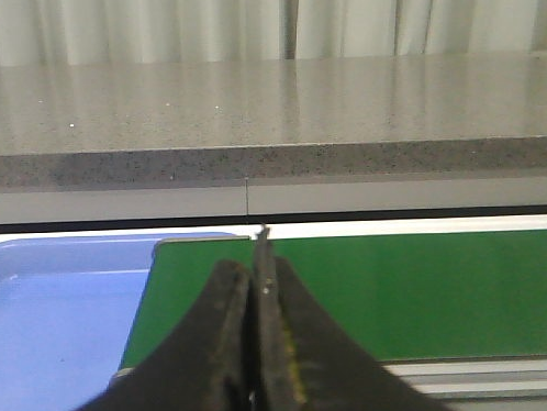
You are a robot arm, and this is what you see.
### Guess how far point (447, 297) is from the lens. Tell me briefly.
Roughly 37.0 centimeters.

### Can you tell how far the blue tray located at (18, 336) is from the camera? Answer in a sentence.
The camera is 43.8 centimeters from the blue tray located at (18, 336).

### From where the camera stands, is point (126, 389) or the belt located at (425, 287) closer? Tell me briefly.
Closer: point (126, 389)

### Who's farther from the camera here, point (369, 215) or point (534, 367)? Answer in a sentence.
Point (369, 215) sits farther back.

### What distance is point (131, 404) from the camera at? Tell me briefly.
About 6.4 centimeters from the camera.

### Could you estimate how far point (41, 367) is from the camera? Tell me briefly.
40.5 centimeters or so.

